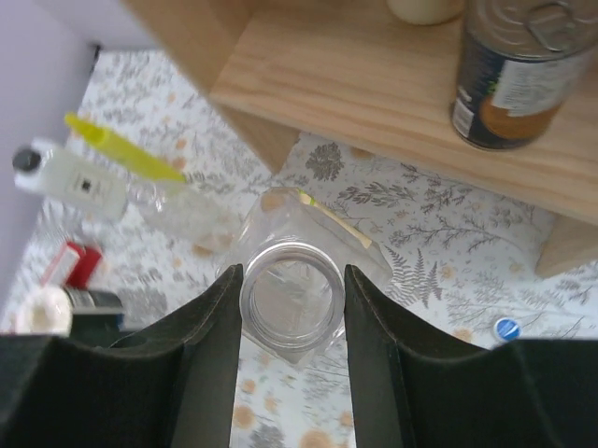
How far away from the viewer does point column 196, row 21 sit (cm)? Just the number.
33.0
Is the can located at column 519, row 76 in front of point column 78, row 148, as seen from the camera? (Y/N)
Y.
In this image, is point column 154, row 108 over 33 cm away from the camera? (Y/N)
Y.
Could you estimate how far point column 86, row 282 is from the camera (cm)? Just the number.
62.4
How far is point column 110, row 48 from me, looking through this camera (cm)? Just the number.
77.6
What is the distance between the camera and point column 77, row 372 (cm)? Just the number.
4.2
